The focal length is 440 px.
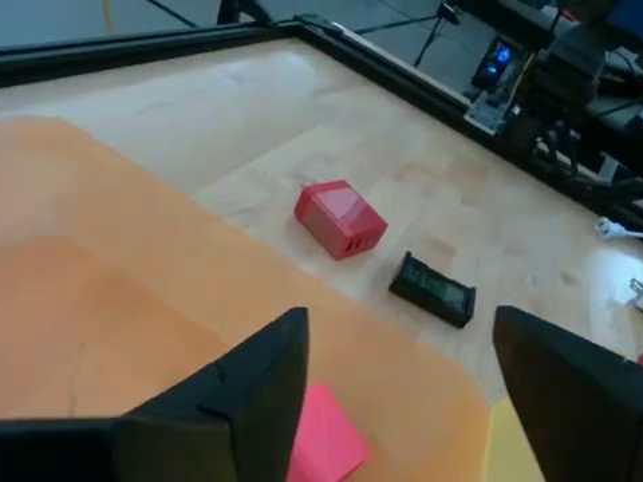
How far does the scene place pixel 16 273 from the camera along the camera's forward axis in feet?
0.758

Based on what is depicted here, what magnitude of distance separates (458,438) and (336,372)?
7.4cm

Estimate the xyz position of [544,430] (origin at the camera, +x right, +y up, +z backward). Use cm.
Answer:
(4.3, -3.7, -7.9)

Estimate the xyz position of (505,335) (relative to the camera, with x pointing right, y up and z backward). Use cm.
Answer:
(4.2, -2.2, -9.6)

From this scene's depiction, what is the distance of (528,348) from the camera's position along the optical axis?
85 millimetres

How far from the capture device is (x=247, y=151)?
385mm

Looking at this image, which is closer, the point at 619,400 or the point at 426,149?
the point at 619,400

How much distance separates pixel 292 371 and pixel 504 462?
163mm

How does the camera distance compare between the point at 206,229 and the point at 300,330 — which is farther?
the point at 206,229

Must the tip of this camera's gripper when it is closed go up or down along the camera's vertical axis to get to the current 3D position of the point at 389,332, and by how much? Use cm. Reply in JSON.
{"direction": "down", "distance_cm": 2.4}

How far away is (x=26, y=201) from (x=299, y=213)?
0.167 metres

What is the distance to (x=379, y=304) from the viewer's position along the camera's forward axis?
0.300 m

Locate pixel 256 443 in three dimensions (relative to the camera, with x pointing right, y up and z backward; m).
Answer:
(-0.010, -0.033, -0.070)

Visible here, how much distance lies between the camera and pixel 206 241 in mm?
236

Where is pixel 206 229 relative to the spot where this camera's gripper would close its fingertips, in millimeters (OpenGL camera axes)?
(-78, 26, -121)

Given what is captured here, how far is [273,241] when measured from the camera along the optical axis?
12.26 inches

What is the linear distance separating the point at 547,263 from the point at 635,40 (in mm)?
209

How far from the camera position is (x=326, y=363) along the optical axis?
0.238 metres

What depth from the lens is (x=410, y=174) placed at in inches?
18.09

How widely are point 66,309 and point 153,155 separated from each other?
0.490 feet

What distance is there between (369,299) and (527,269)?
0.630 feet

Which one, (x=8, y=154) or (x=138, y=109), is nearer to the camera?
(x=8, y=154)

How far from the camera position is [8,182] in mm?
232

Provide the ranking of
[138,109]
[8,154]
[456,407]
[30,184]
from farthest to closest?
[138,109], [30,184], [8,154], [456,407]

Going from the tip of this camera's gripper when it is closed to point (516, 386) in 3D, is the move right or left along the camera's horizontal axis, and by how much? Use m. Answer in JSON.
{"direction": "right", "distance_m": 0.023}

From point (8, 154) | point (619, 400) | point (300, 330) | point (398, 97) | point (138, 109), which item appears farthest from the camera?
point (398, 97)

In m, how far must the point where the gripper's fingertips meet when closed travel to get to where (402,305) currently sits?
0.204
